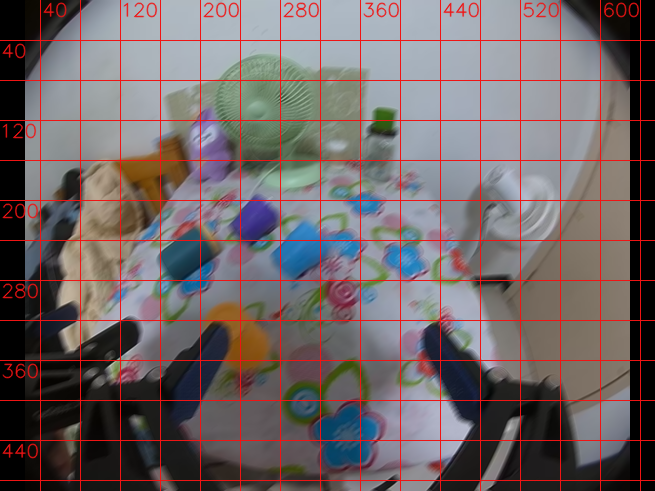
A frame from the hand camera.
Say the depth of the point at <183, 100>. 47.6 centimetres.
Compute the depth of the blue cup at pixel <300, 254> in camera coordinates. 33.4 centimetres.
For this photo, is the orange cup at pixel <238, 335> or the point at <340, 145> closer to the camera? The orange cup at pixel <238, 335>.
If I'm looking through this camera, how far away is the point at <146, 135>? 52.9 centimetres.
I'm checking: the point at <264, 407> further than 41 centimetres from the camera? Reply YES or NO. NO.
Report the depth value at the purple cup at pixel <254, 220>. 38.8 centimetres.
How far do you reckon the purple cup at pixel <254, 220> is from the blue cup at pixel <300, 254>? 11.9 centimetres.
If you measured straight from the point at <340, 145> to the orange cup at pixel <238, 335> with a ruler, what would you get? 52.4 centimetres.
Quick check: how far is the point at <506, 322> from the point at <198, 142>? 166.1 centimetres.
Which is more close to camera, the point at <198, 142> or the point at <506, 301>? The point at <198, 142>.
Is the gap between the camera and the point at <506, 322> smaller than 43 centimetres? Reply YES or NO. NO.
